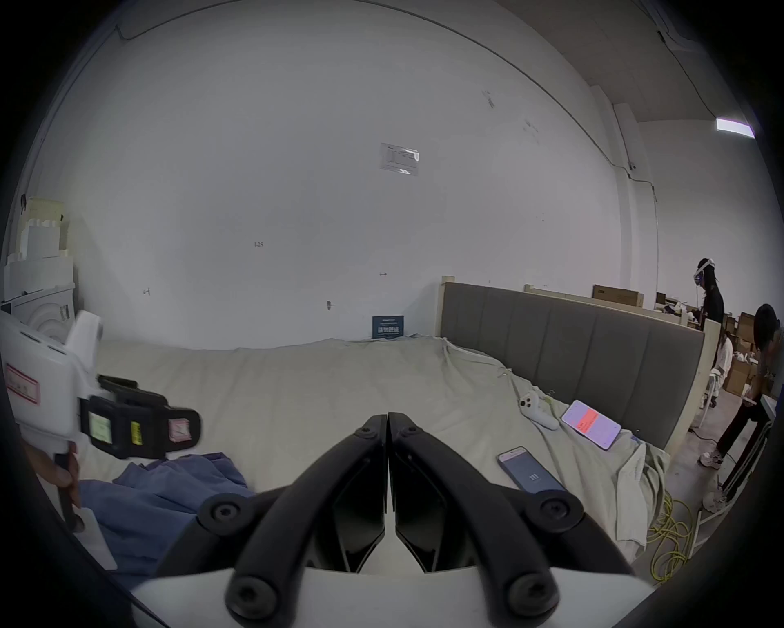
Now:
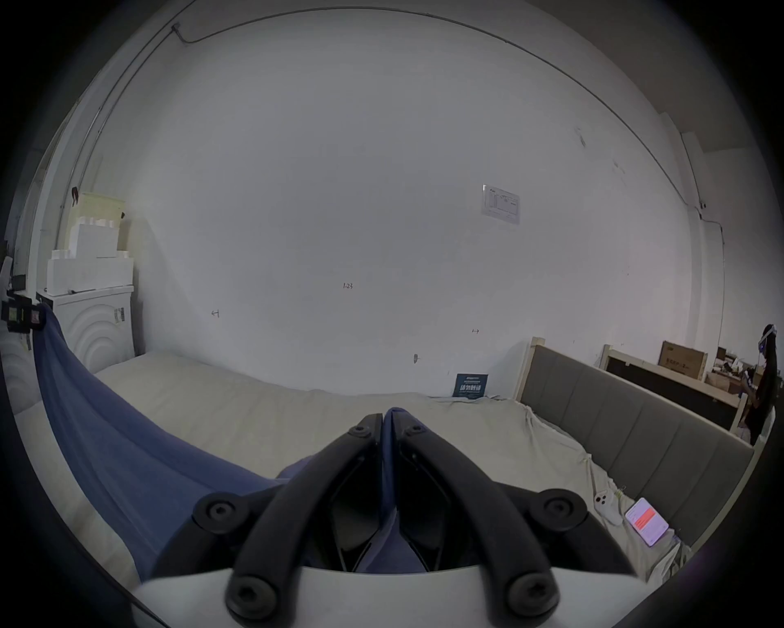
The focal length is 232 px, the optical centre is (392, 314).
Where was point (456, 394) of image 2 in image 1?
[374, 337]
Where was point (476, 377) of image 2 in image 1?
[392, 318]
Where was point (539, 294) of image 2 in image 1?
[444, 238]
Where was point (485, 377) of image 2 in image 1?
[401, 318]
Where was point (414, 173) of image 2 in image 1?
[316, 139]
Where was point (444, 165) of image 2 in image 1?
[344, 129]
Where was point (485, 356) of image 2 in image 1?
[398, 298]
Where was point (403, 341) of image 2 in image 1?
[314, 289]
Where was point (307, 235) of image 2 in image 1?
[221, 204]
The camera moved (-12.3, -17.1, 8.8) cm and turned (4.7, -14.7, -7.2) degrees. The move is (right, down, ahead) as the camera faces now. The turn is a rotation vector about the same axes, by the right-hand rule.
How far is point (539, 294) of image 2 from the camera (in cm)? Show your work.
Match in image 1: (444, 238)
Lens distortion: too large to triangulate
Depth by eye ≈ 107.0 cm
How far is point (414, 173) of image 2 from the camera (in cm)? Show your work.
Match in image 1: (316, 139)
Lens distortion: too large to triangulate
Depth by eye ≈ 91.5 cm
